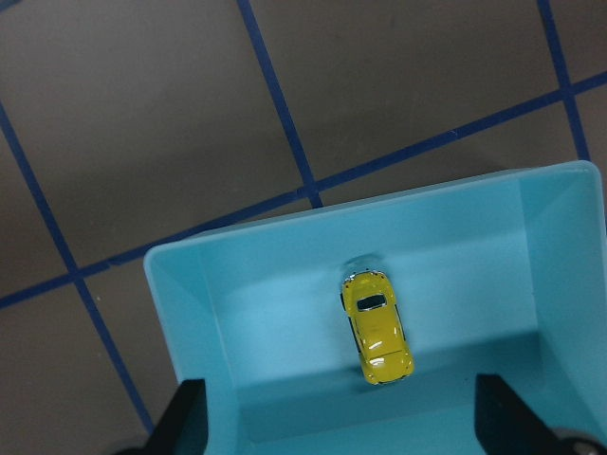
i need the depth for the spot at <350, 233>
about 40.7 cm
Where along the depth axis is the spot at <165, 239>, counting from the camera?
about 41.3 cm
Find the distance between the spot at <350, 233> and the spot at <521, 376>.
about 21.7 cm
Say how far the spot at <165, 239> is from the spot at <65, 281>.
about 10.7 cm
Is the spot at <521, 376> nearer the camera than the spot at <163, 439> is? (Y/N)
N
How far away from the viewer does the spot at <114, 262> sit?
about 41.7 cm
